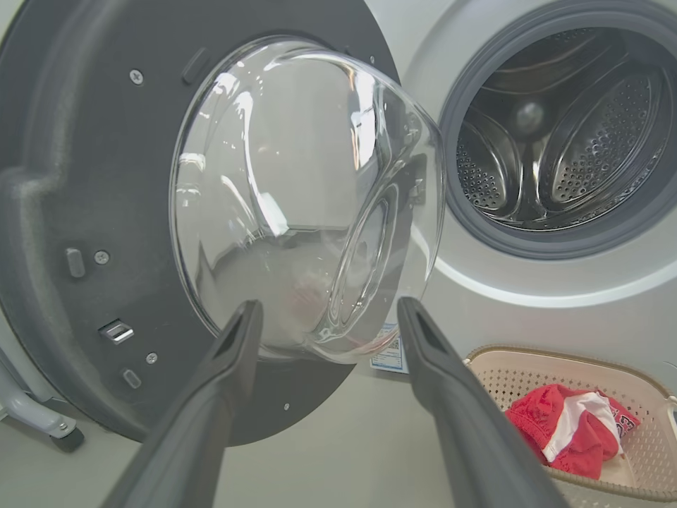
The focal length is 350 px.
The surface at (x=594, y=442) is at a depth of 46.1cm.
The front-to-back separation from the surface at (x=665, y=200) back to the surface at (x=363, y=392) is 17.4cm.
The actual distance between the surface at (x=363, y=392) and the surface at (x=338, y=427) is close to 8.4cm.
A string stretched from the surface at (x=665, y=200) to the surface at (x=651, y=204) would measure 1.6cm.
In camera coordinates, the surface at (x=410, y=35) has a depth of 45.6cm.
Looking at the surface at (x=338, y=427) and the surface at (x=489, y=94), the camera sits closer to the surface at (x=489, y=94).
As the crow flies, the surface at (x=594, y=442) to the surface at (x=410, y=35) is 59.6cm.
